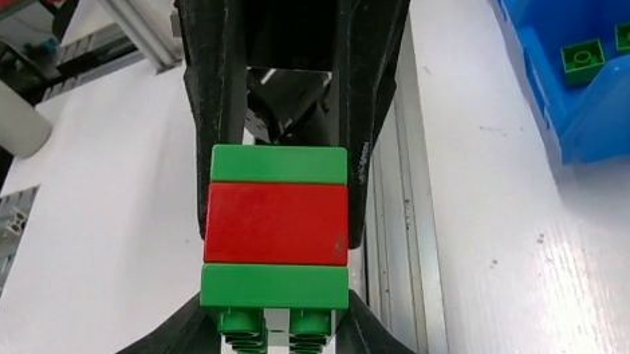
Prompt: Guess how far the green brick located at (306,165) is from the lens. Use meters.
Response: ~0.120 m

